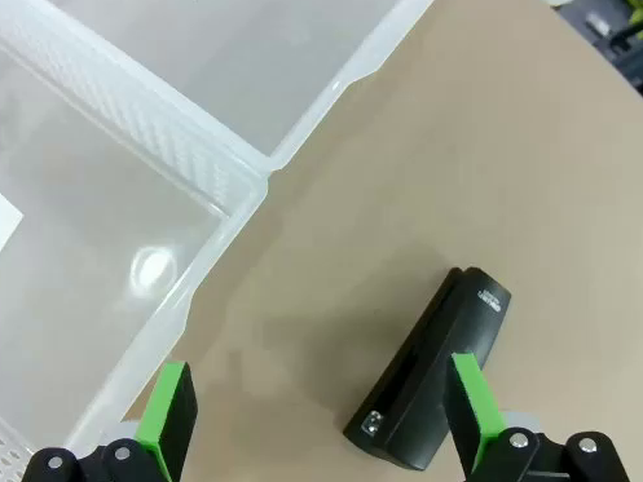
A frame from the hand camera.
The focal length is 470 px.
Give me the depth of point 522,164. Answer in millimeters. Just the number.
297
Give me the depth of point 291,283. Answer in millimeters. Just the number.
260
Give me the depth of point 406,104. Answer in millimeters. Just the number.
288
Give me the depth of point 344,146. Answer in millimeters. Just the number.
277
Give me the depth of point 505,153. Answer in millimeters. Just the number.
296
